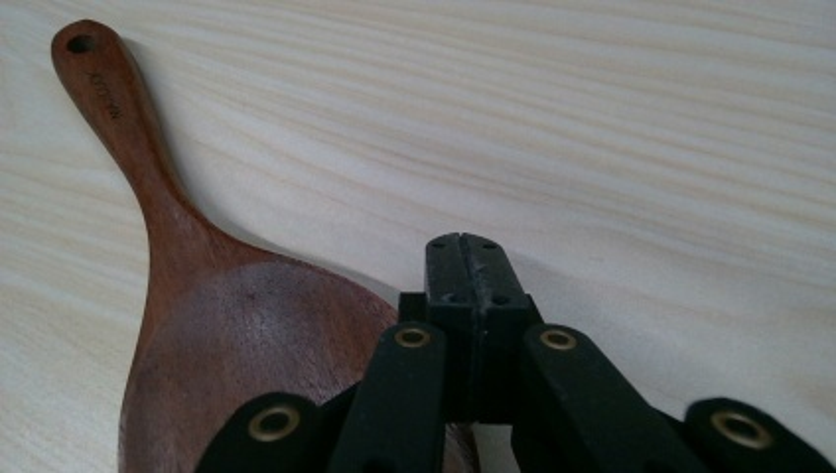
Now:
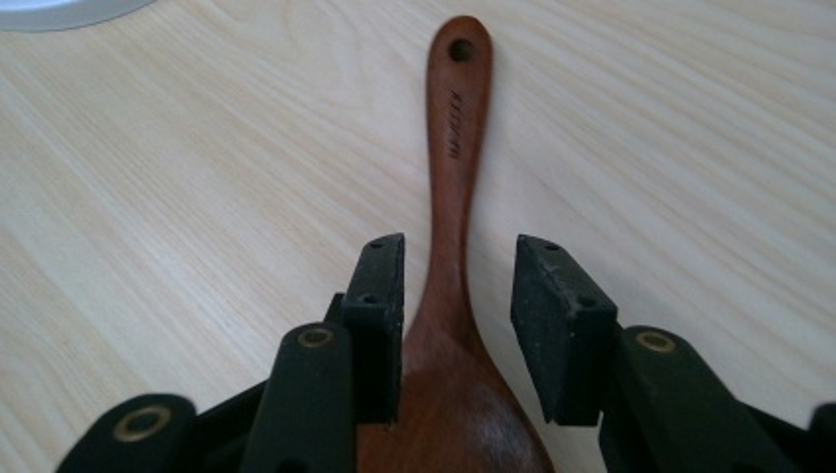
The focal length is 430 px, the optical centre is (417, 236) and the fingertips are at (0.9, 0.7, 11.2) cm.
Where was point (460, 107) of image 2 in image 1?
[102, 80]
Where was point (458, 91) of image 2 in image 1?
[94, 71]
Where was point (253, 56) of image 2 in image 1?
out of view
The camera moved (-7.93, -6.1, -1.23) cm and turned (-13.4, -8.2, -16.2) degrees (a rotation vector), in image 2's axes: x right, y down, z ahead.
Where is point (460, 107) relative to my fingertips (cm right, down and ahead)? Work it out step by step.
In image 1: (102, 80)
Lens distortion: small
With the camera's turn undone = (102, 80) rotated by (13.4, 8.2, 16.2) degrees = (223, -108)
Disparity in x = 223 - 460 = -237 px
Pixels from centre = 223 - 417 = -194 px
Depth = (focal length · move right - pixels from centre · move ahead) / disparity = (430 · (-7.93) - (-194) · (-1.23)) / (-237) = (-3409.9 - 238.62) / (-237) = -3648.52 / (-237) = 15.4 cm
Right of the camera = (x - centre x) · depth / focal length = (460 - 417) · 15.4 / 430 = 1.5 cm
Down from the camera = (y - centre y) · depth / focal length = (107 - 236) · 15.4 / 430 = -4.6 cm
Offset = (right, down, depth) - fingertips = (1.5, -4.6, 15.4) - (0.9, 0.7, 11.2) = (0.6, -5.3, 4.2) cm
Would closing now pinch that exact spot? no
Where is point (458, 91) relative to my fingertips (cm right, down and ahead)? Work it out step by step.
In image 1: (94, 71)
Lens distortion: small
With the camera's turn undone = (94, 71) rotated by (13.4, 8.2, 16.2) degrees = (216, -120)
Disparity in x = 216 - 458 = -242 px
Pixels from centre = 216 - 417 = -201 px
Depth = (focal length · move right - pixels from centre · move ahead) / disparity = (430 · (-7.93) - (-201) · (-1.23)) / (-242) = (-3409.9 - 247.23) / (-242) = -3657.13 / (-242) = 15.1 cm
Right of the camera = (x - centre x) · depth / focal length = (458 - 417) · 15.1 / 430 = 1.4 cm
Down from the camera = (y - centre y) · depth / focal length = (91 - 236) · 15.1 / 430 = -5.1 cm
Offset = (right, down, depth) - fingertips = (1.4, -5.1, 15.1) - (0.9, 0.7, 11.2) = (0.5, -5.8, 3.9) cm
Would closing now pinch that exact spot? no
